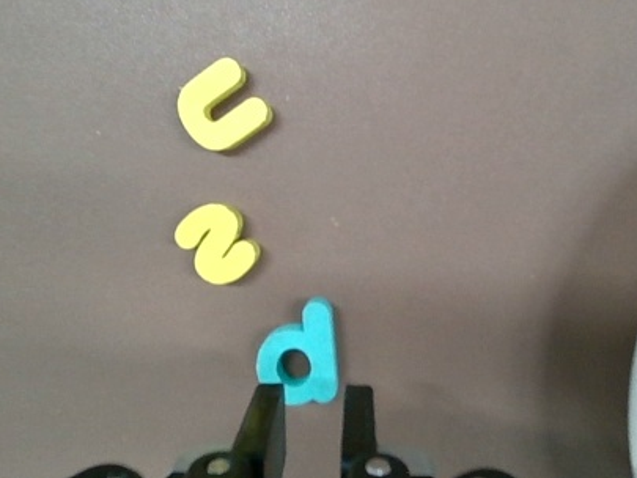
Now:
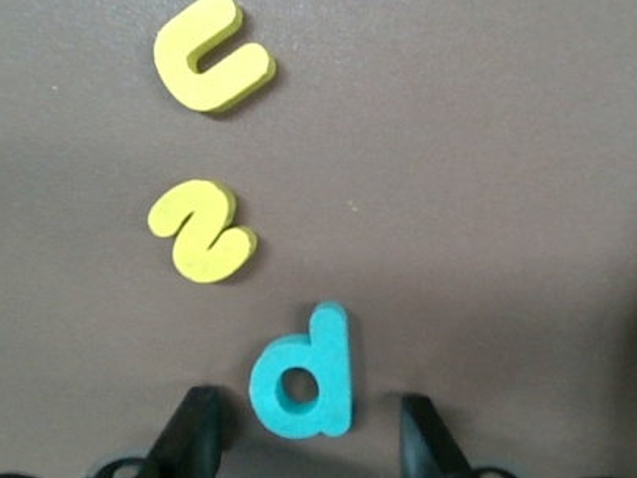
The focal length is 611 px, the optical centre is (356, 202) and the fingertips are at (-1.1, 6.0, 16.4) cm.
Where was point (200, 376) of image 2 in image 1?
[218, 358]
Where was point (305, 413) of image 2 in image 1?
[300, 385]
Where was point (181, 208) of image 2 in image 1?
[200, 226]
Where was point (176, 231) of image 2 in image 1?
[197, 244]
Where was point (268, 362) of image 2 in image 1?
[270, 345]
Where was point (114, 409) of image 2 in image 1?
[149, 387]
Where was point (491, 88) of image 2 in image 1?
[441, 128]
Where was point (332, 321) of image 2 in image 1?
[320, 312]
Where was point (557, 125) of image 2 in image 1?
[494, 154]
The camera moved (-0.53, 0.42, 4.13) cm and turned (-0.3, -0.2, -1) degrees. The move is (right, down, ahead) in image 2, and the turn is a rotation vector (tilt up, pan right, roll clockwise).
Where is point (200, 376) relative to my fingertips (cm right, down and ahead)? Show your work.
Match in image 1: (218, 358)
Lens distortion: small
Corrected for the turn = (218, 358) rotated by (0.3, 0.2, 1) degrees = (218, 352)
Parallax in y = 352 − 376 = -24 px
Pixels from centre = 352 − 202 = 150 px
Depth = (focal length × move down − pixels from centre × move ahead) / parallax = (611 × 0.42 − 150 × 4.13) / (-24) = (256.62 − 619.5) / (-24) = -362.88 / (-24) = 15.1 cm
Right of the camera = (x − centre x) × depth / focal length = (200 − 356) × 15.1 / 611 = -3.9 cm
Down from the camera = (y − centre y) × depth / focal length = (376 − 202) × 15.1 / 611 = 4.3 cm
Offset = (right, down, depth) − fingertips = (-3.9, 4.3, 15.1) − (-1.1, 6.0, 16.4) = (-2.8, -1.7, -1.3) cm
Between the fingers? no
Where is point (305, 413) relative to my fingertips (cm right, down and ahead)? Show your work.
Match in image 1: (300, 385)
Lens distortion: small
Corrected for the turn = (300, 385) rotated by (0.3, 0.2, 1) degrees = (299, 380)
Parallax in y = 380 − 413 = -33 px
Pixels from centre = 380 − 202 = 178 px
Depth = (focal length × move down − pixels from centre × move ahead) / parallax = (611 × 0.42 − 178 × 4.13) / (-33) = (256.62 − 735.14) / (-33) = -478.52 / (-33) = 14.5 cm
Right of the camera = (x − centre x) × depth / focal length = (305 − 356) × 14.5 / 611 = -1.2 cm
Down from the camera = (y − centre y) × depth / focal length = (413 − 202) × 14.5 / 611 = 5.0 cm
Offset = (right, down, depth) − fingertips = (-1.2, 5.0, 14.5) − (-1.1, 6.0, 16.4) = (-0.1, -1.0, -1.9) cm
Between the fingers? maybe
